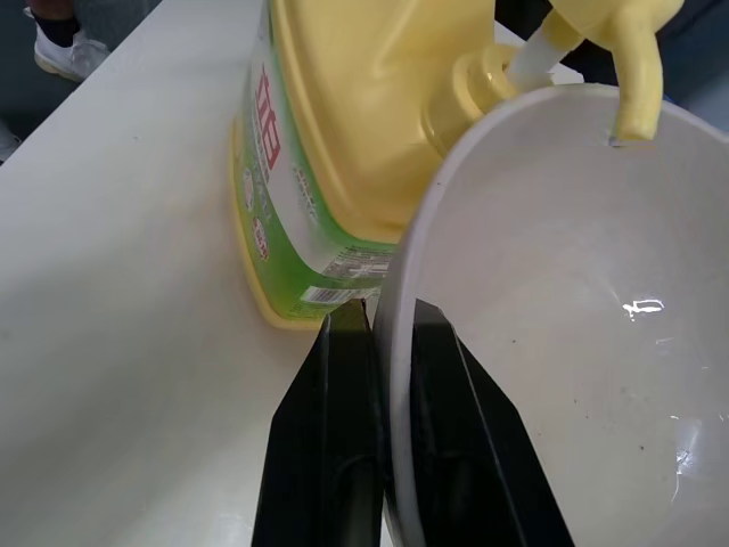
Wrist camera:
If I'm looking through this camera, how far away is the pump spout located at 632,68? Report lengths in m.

~0.086 m

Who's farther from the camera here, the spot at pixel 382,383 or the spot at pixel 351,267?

the spot at pixel 351,267

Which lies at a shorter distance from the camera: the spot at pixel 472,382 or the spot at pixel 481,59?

the spot at pixel 472,382

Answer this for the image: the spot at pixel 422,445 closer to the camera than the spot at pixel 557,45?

yes

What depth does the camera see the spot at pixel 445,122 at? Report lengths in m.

~0.130 m

